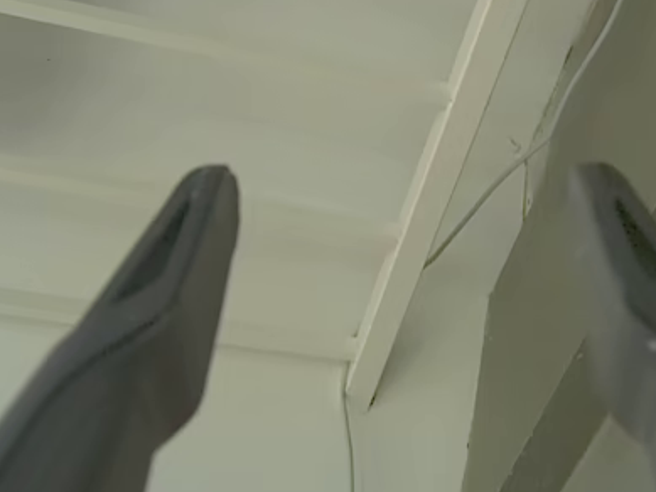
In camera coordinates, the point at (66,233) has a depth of 106.6 cm.
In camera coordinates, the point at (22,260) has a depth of 105.3 cm.
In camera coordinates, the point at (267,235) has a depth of 111.5 cm.
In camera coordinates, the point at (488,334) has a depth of 115.3 cm.
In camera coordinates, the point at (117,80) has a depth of 107.3 cm.
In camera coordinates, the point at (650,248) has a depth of 9.3 cm.
